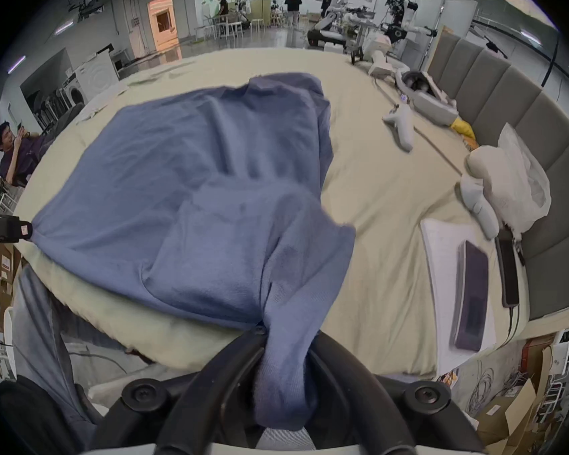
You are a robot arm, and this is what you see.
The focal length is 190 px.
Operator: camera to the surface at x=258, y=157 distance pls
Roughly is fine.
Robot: 25 centimeters.
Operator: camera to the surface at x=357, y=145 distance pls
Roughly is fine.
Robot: 29 centimeters.
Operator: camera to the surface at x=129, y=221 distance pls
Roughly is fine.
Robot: 19 centimeters.
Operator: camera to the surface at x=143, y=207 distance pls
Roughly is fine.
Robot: 22 centimeters.
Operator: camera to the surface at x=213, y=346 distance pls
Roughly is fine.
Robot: 15 centimeters.
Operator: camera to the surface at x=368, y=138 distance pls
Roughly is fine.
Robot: 30 centimeters.
